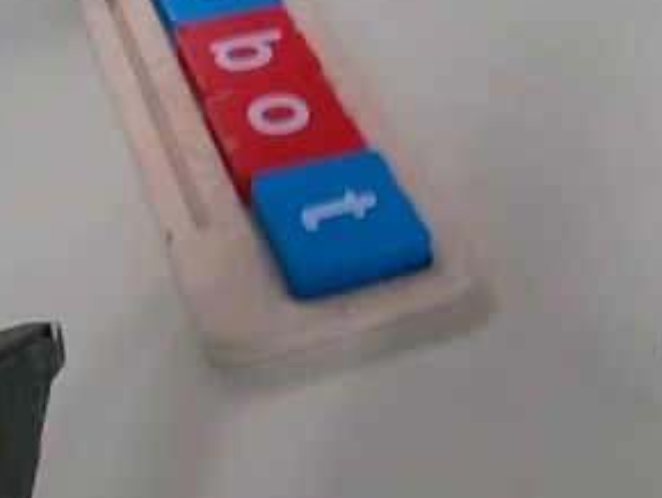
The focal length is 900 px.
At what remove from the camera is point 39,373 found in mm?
96

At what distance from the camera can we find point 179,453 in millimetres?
160

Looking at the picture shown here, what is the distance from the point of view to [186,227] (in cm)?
19.2

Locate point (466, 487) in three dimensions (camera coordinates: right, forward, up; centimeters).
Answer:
(2.3, 15.5, -4.1)

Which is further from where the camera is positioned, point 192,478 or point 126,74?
point 126,74

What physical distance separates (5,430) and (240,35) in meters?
0.162

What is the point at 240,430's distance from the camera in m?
0.164

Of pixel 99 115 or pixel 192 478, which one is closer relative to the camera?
pixel 192 478

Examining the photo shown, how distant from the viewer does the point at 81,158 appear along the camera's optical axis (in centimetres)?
21.2

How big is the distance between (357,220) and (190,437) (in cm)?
5.5

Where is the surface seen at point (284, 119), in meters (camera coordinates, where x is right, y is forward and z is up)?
(-0.011, 0.208, 0.029)

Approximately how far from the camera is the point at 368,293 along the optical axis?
0.182 metres

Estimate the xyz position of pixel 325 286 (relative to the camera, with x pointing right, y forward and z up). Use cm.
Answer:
(-0.1, 17.8, -0.7)

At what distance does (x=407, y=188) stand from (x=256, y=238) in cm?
3.7

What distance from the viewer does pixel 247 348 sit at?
0.172 metres

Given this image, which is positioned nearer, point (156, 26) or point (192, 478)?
point (192, 478)

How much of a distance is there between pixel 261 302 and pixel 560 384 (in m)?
0.060

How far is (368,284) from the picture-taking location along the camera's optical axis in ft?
0.595

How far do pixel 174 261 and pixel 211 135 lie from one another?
1.52 inches

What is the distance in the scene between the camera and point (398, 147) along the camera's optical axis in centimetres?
21.2

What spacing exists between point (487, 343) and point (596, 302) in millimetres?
25
